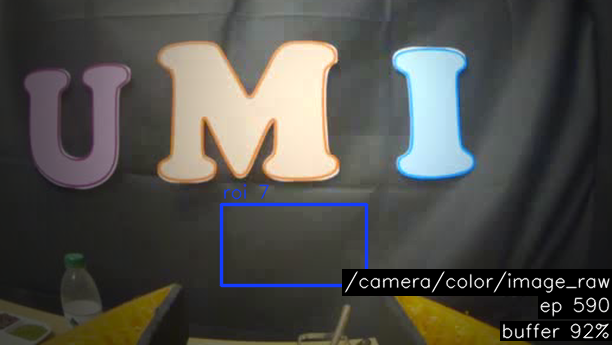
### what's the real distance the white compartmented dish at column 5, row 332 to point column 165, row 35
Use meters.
Just about 0.749 meters.

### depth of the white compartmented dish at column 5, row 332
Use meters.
Close to 0.474 meters.

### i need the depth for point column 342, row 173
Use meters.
Looks like 0.750 meters.

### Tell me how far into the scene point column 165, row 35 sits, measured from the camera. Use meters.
0.728 meters, roughly.

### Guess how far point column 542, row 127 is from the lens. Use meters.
0.733 meters.

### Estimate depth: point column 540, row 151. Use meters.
0.741 meters.

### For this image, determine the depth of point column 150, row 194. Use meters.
Somewhere near 0.743 meters.

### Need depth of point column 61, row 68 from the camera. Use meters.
0.721 meters.

